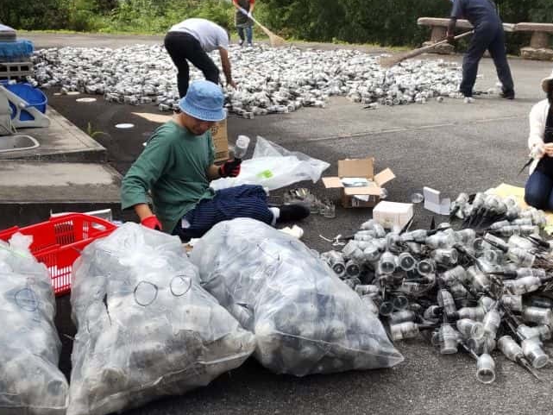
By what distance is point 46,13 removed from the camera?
26.7 metres

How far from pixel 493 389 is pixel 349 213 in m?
2.63

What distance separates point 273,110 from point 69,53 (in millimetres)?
7931

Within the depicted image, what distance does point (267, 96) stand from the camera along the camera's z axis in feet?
33.5

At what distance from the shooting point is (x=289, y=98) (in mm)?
10352

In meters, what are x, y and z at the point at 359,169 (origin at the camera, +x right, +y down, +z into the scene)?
(0.73, -0.33, 6.22)

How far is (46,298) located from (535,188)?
12.5 feet

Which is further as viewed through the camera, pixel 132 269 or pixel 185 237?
pixel 185 237

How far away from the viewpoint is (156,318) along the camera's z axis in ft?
9.94

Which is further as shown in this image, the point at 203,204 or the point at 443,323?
the point at 203,204

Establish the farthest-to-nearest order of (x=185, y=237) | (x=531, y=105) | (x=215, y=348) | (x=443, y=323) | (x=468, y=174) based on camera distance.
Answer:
(x=531, y=105), (x=468, y=174), (x=185, y=237), (x=443, y=323), (x=215, y=348)

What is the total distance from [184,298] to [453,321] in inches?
59.6

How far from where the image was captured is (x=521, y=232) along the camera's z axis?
4.74m

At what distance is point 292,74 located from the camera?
12.3 m

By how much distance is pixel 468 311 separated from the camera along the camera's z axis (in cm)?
375

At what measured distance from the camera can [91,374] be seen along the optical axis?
9.62 feet

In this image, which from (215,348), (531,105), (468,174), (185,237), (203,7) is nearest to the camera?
(215,348)

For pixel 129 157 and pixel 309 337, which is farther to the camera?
pixel 129 157

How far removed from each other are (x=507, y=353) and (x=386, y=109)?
6.99 meters

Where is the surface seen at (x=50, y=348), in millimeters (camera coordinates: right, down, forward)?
(-951, 592, 3098)

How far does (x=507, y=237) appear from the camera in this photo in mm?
4776

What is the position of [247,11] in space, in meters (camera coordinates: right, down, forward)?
(-0.72, -4.84, 17.61)

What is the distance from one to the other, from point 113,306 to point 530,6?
20.3 metres
